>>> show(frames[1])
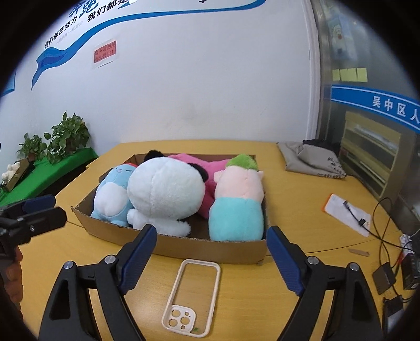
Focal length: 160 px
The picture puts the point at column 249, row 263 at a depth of 0.28 m.
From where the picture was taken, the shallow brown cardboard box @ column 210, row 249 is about 0.26 m away.
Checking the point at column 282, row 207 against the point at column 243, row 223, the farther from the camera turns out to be the point at column 282, row 207.
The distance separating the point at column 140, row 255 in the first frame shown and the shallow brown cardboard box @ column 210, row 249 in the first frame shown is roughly 0.20 m.
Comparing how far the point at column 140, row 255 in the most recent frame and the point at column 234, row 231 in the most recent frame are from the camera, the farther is the point at column 234, row 231 in the most recent frame.
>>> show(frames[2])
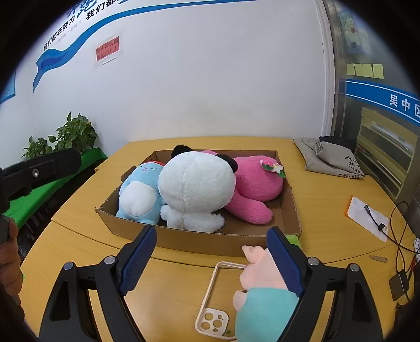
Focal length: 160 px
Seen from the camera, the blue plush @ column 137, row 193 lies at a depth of 0.34 m.
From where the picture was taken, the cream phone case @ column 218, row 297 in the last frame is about 0.24 m away.
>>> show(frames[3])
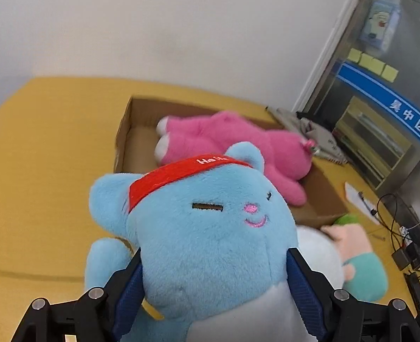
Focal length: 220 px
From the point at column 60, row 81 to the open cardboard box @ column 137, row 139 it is 0.52 m.
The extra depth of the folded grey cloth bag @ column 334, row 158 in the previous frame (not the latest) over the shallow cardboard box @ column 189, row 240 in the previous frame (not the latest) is 0.26 m.
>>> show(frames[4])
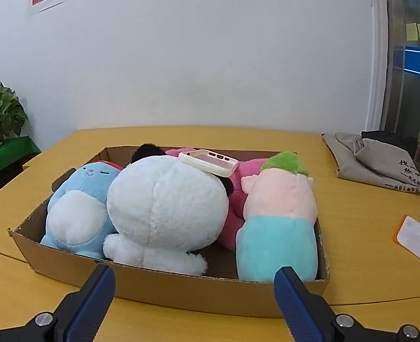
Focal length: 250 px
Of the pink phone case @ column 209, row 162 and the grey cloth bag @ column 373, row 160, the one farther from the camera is the grey cloth bag.
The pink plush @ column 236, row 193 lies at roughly 0.39 m from the camera.
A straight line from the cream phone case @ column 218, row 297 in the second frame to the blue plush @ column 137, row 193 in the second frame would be 0.28 m long.
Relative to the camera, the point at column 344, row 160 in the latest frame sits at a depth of 0.65 m.
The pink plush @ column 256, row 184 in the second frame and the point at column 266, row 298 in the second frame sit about 0.27 m from each other.
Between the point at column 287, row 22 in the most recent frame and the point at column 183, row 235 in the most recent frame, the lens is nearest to the point at column 183, row 235 in the most recent frame.
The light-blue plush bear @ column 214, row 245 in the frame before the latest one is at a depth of 0.09 m.
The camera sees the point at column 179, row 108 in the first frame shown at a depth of 0.91 m.
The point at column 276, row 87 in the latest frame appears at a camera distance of 0.93 m.
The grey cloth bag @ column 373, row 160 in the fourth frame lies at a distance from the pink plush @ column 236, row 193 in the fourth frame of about 0.50 m.
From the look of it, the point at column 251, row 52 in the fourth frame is 0.88 m from the camera.
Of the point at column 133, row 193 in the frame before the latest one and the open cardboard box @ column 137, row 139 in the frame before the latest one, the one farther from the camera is the open cardboard box @ column 137, row 139 in the frame before the latest one.
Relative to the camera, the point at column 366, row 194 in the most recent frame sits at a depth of 0.55 m.
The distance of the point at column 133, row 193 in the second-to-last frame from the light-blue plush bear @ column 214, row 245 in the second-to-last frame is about 0.06 m.
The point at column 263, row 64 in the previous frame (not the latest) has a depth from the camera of 0.92 m.
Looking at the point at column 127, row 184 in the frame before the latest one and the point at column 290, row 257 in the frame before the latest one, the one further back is the point at column 127, row 184 in the frame before the latest one.
